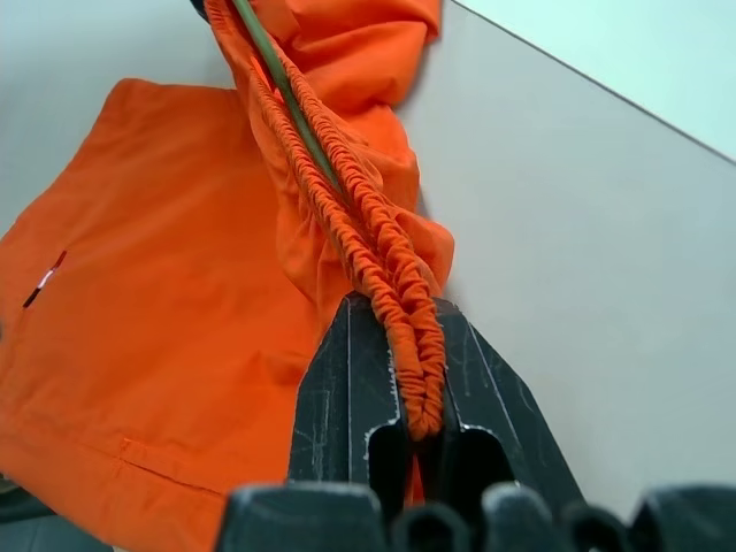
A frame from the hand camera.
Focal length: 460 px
The spot at pixel (151,443) lies at roughly 209 mm from the camera.
In camera coordinates, the spot at pixel (196,469) has a depth of 200 mm.
Looking through the camera, the spot at pixel (37,432) is about 225 mm away.
Behind the spot at pixel (388,423), at a greater camera distance, sits the spot at pixel (211,490), by 139 mm.
Seen from the camera, the spot at pixel (438,404) lies at a depth of 62 mm.
A straight line from the spot at pixel (336,131) to the spot at pixel (151,443) would be 176 mm long.
